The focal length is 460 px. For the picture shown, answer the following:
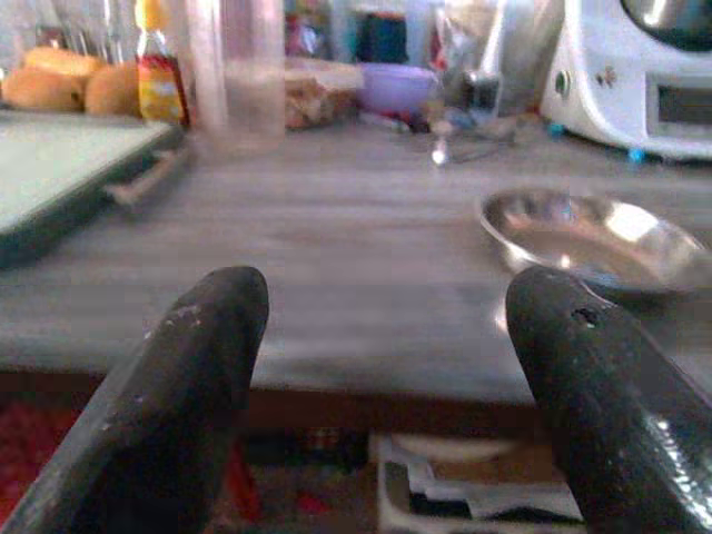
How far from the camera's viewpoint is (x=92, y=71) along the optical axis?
0.550 meters

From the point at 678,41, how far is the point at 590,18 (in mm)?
114

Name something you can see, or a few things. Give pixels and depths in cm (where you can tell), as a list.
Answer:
- purple bowl (398, 87)
- shallow steel bowl (594, 237): 30.8 cm
- clear tumbler (235, 73)

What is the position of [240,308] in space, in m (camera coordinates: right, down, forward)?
(-0.023, 0.008, 0.085)

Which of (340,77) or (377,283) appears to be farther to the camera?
(340,77)

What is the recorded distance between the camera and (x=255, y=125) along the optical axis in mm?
467

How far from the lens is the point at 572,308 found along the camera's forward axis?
79mm

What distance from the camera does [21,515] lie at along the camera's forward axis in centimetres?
5.1

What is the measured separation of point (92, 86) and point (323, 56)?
0.352 metres

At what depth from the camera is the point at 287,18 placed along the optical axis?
67.7 cm

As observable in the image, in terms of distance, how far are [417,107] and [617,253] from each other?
0.422 m

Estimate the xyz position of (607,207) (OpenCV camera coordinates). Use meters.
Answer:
(0.175, -0.043, 0.320)

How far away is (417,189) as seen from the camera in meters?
0.405

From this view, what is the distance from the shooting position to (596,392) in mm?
66

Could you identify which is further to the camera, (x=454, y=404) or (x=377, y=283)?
(x=377, y=283)

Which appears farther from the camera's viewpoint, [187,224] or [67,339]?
[187,224]

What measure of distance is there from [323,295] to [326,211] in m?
0.114

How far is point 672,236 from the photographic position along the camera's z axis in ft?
0.932
